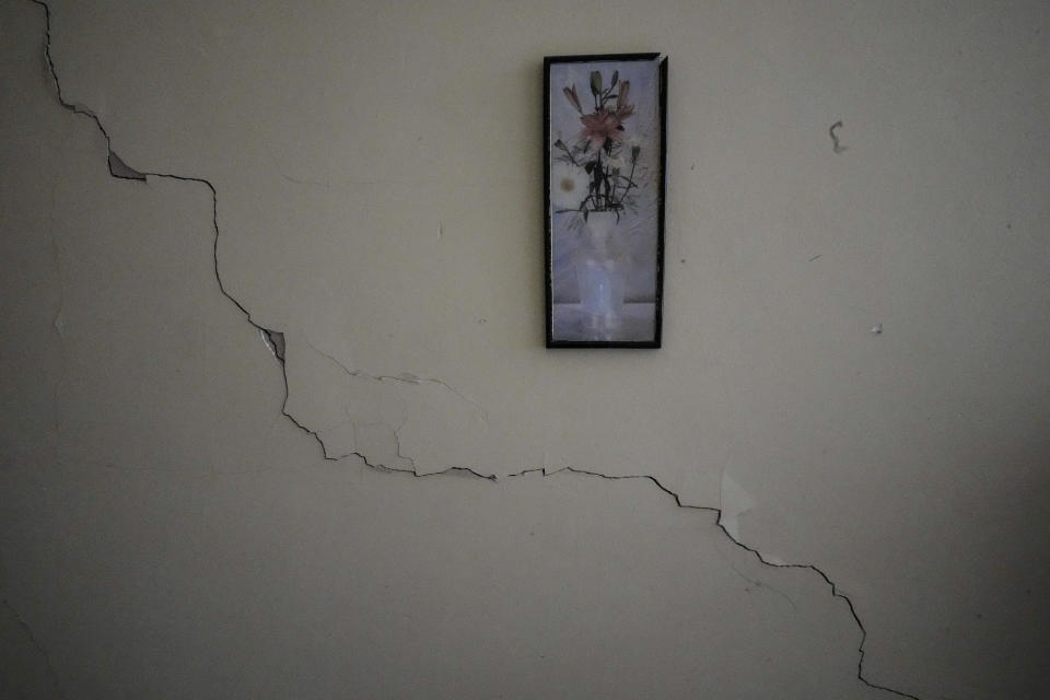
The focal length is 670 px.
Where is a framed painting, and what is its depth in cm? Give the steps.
Position in the image: (605, 198)
Endpoints: (603, 347), (605, 56)
Apparent size = sqrt((605 - 603)^2 + (347 - 56)^2) = 291 px
True size: about 50.0 cm
Distance = focal length * true size / apparent size = 670 * 50.0 / 291 = 115.1 cm
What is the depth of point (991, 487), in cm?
116.2
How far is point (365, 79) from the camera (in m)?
1.179
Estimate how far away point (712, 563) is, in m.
1.209
